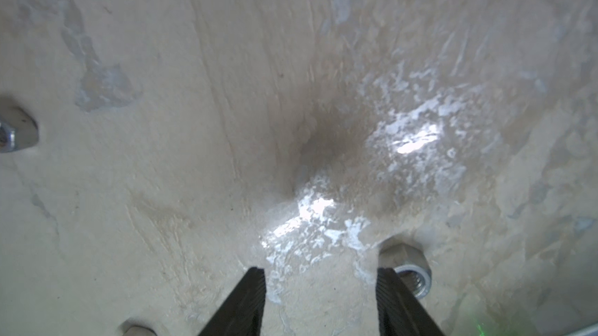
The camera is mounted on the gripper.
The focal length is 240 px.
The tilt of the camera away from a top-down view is 25°.
